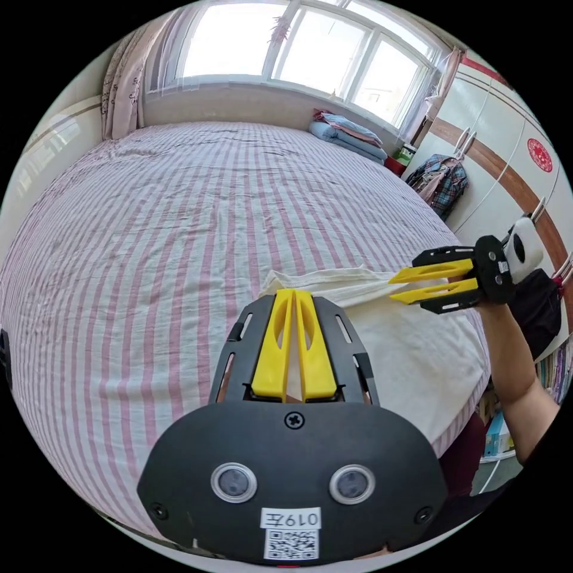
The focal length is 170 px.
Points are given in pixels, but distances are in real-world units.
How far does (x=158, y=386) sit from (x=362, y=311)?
0.488 m

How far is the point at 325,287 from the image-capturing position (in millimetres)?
399

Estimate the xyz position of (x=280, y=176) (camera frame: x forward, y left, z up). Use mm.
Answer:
(739, 44, 577)

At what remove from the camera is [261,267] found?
0.426 meters

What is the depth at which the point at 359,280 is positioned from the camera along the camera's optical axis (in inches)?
16.83

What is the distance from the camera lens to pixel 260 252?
0.453 metres

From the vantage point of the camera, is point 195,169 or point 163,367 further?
point 195,169

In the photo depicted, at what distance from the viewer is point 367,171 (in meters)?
1.262

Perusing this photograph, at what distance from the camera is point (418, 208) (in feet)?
3.905

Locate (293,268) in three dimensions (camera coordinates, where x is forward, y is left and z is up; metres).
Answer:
(0.440, -0.012, 0.056)

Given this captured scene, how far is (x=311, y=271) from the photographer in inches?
17.44

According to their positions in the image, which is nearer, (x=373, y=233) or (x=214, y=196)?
(x=214, y=196)

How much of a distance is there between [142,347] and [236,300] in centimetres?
23.5

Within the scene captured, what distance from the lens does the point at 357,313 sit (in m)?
0.397

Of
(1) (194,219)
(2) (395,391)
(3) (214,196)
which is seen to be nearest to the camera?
(2) (395,391)

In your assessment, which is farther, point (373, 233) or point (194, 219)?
point (373, 233)

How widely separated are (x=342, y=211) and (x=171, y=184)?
764 millimetres

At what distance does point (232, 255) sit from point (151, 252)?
0.777ft

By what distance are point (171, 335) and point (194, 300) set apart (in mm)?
92

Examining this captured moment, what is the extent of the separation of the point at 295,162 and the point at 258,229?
0.754 meters

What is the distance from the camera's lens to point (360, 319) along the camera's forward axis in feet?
1.284

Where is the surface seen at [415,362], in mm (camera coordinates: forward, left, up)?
(366, -358, -202)

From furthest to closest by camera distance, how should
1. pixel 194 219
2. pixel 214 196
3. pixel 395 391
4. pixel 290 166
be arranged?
pixel 290 166 → pixel 214 196 → pixel 194 219 → pixel 395 391
